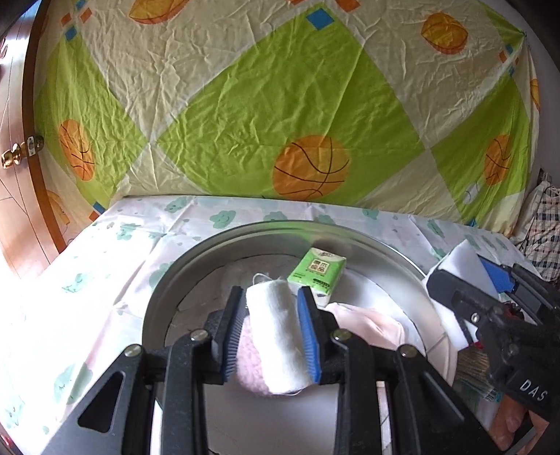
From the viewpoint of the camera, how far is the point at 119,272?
248 millimetres

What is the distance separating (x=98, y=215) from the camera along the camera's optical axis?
488 mm

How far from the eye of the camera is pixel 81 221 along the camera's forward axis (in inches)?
19.33

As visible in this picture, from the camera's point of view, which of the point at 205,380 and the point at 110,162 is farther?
the point at 110,162

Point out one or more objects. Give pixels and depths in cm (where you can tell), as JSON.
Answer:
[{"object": "pale pink cloth", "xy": [368, 323], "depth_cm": 18.2}, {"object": "green tissue pack", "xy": [317, 268], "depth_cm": 24.4}, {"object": "round tin", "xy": [175, 276], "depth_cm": 19.3}, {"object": "white cloth roll", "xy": [277, 338]}]

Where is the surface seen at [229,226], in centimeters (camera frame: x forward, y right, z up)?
(37.7, -8.8, 0.3)

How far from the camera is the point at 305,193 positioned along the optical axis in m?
0.446

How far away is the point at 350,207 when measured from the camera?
464 mm

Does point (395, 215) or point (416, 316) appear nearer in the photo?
point (416, 316)

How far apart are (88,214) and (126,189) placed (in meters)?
0.224

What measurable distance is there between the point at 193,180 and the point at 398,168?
426mm

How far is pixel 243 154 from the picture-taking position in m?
0.388

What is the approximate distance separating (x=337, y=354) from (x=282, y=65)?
0.388m

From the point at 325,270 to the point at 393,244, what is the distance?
19.4 cm

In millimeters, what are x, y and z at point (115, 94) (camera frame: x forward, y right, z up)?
(292, -321, 273)

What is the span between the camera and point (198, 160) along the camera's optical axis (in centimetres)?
39.3

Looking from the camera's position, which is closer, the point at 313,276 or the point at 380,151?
the point at 313,276

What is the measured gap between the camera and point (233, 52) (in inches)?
11.07
